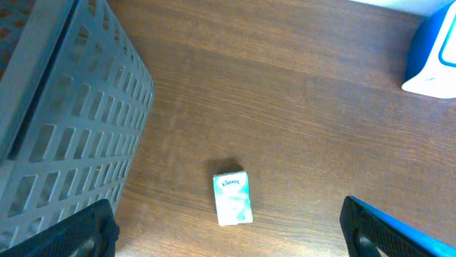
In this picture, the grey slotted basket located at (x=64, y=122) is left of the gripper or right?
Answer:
Left.
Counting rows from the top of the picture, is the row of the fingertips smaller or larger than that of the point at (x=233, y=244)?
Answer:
Smaller.
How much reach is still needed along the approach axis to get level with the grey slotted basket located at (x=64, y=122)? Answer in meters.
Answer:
0.091 m.
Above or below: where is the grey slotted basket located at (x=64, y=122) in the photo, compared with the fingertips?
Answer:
Above.
